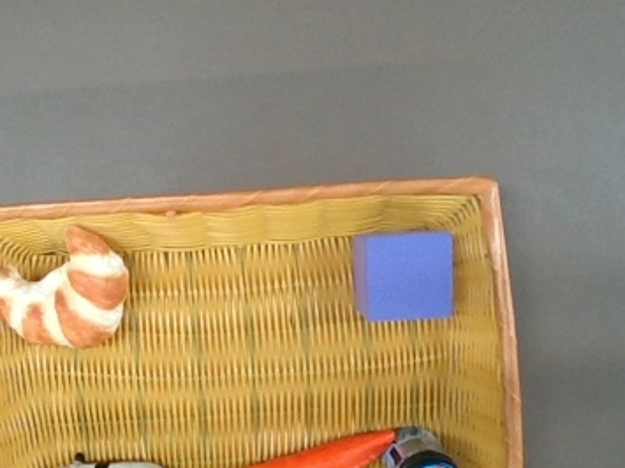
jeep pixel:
not in this picture
